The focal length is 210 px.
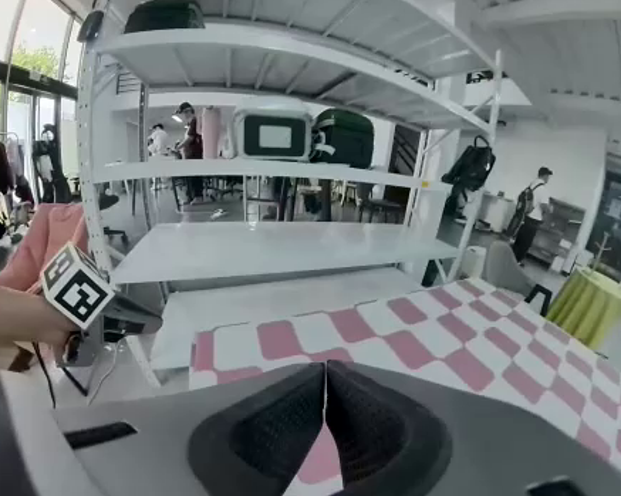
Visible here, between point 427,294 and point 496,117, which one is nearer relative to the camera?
point 427,294

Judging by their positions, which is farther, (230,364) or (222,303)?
(222,303)

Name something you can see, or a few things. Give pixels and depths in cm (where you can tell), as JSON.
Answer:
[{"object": "tablecloth", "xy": [446, 336], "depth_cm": 35.7}, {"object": "rack", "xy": [287, 151], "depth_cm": 79.3}, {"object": "yellow-green covered table", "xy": [596, 300]}]

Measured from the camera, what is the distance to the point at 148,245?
89.5 centimetres

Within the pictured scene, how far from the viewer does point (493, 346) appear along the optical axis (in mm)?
320

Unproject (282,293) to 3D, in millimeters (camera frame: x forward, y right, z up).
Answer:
(1471, -200, -315)

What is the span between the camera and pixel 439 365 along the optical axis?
11.54 inches

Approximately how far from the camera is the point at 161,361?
85.3cm

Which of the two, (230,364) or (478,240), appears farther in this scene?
(478,240)

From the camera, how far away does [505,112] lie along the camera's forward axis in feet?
8.98

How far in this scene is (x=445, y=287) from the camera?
1.732 ft

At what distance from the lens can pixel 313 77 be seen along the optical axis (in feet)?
2.87

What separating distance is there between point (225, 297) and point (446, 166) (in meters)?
1.97

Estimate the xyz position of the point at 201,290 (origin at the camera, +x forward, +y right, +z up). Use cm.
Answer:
(141.0, -76.5, -29.2)

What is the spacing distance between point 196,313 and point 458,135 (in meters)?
2.34

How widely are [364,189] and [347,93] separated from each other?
119.4 centimetres

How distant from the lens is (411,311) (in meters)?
0.43

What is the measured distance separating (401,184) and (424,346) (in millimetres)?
781
